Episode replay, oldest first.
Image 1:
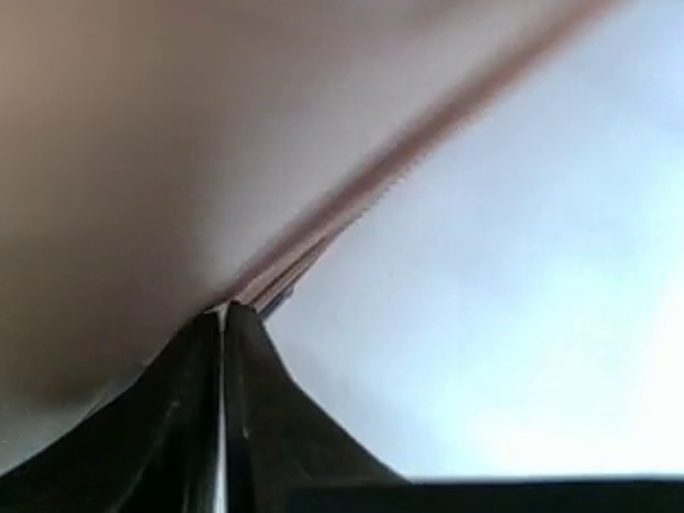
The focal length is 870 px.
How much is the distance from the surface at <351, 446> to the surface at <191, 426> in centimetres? 1.7 centimeters.
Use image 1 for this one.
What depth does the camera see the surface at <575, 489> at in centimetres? 3.3 centimeters.
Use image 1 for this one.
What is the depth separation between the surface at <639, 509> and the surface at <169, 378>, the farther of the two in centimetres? 7.2 centimeters.
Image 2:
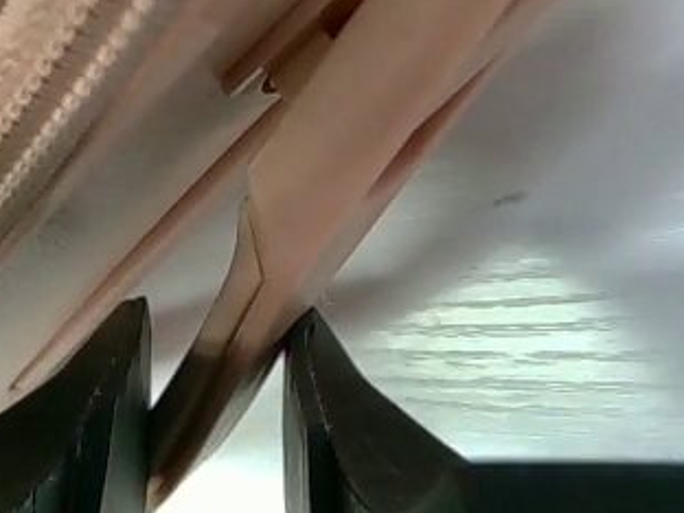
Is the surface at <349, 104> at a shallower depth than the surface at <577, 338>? Yes.
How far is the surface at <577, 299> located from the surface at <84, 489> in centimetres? 11.4 centimeters.
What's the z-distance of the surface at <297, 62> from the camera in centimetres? 12.3 centimeters.
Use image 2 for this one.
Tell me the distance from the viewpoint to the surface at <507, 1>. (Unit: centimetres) 10.2 centimeters.
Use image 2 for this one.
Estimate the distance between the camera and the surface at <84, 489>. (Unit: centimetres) 8.3 centimeters.
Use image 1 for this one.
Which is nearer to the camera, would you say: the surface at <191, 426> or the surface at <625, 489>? The surface at <625, 489>.
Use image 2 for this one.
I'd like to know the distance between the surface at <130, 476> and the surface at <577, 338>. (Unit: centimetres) 9.9 centimeters.
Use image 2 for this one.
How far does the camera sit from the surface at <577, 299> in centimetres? 17.2 centimeters.
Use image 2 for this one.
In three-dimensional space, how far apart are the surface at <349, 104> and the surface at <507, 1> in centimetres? 2.3 centimeters.
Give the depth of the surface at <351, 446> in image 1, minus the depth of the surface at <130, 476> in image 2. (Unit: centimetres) -2.2 centimeters.
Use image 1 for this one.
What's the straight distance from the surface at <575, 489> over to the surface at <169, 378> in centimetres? 7.9 centimeters.
